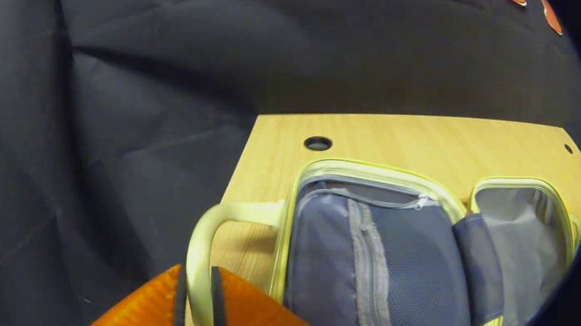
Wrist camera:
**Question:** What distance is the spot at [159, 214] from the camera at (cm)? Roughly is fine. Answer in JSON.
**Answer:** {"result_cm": 69}

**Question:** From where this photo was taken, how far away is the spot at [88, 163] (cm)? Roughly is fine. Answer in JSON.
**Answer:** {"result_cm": 55}

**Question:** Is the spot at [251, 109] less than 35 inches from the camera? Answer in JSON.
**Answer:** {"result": true}

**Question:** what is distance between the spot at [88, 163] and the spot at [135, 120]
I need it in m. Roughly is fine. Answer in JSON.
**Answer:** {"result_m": 0.20}

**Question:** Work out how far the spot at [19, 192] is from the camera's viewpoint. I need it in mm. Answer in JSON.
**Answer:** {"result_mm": 354}

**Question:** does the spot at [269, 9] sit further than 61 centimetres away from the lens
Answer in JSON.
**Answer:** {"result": false}

